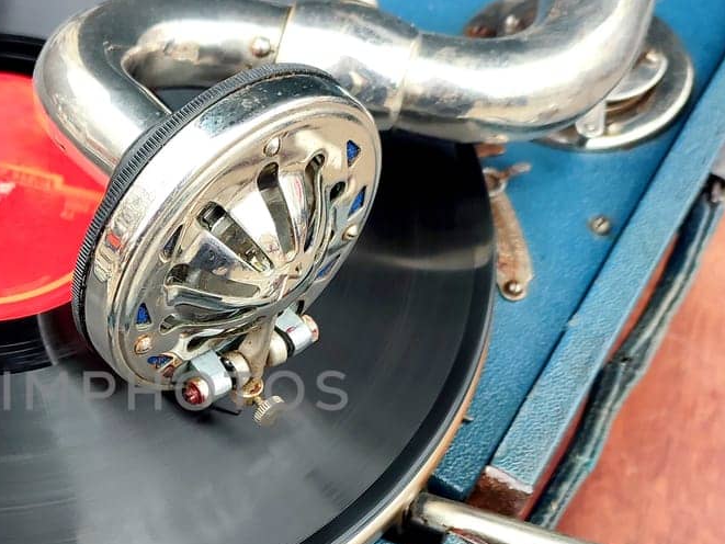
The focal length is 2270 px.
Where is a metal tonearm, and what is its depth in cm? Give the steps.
Location: (367, 54)
Edge pixels: (35, 75), (672, 38)
Apparent span = sqrt((672 - 35)^2 + (75 - 38)^2) = 638 px
Actual span: about 15.0 cm
Distance from the camera = focal length * actual span / apparent span = 2270 * 15.0 / 638 = 53.4 cm
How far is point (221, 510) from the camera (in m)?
0.509
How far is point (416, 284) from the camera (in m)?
0.542
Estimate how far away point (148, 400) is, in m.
0.525
